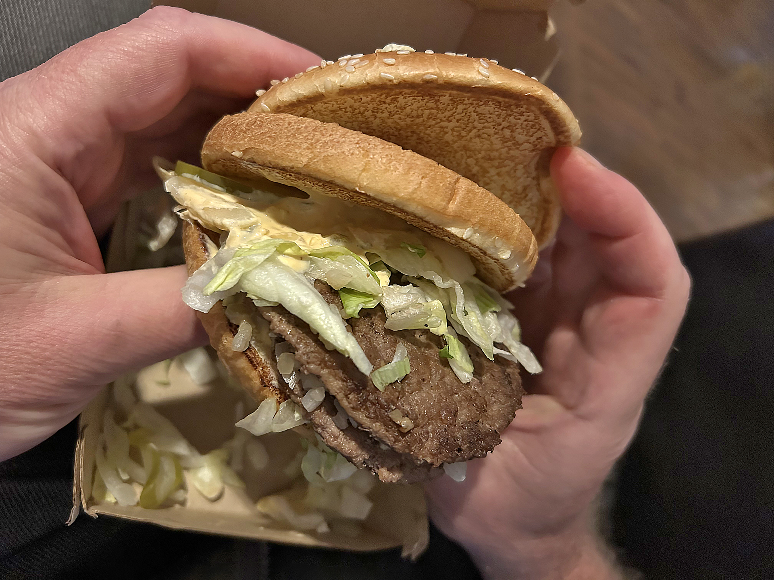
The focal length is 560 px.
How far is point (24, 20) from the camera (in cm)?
21.0
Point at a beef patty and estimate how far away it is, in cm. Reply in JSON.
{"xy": [414, 395], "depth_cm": 14.6}
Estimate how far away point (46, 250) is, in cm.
15.1
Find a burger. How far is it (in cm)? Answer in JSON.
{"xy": [375, 255], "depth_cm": 15.3}
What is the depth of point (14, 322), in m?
0.140
